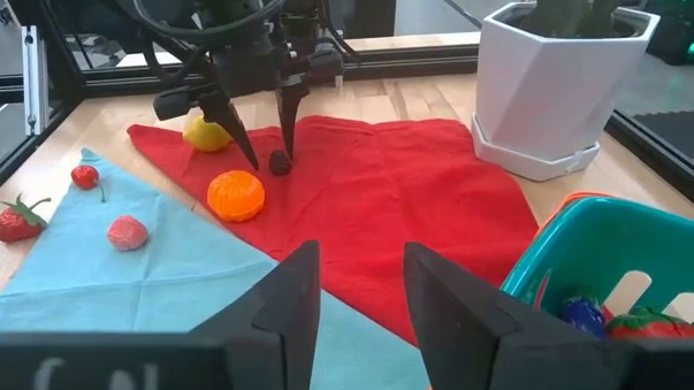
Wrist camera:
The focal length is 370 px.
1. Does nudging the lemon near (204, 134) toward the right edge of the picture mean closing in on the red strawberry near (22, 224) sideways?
No.
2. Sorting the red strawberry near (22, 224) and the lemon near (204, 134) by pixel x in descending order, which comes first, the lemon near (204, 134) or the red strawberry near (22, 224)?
The lemon.
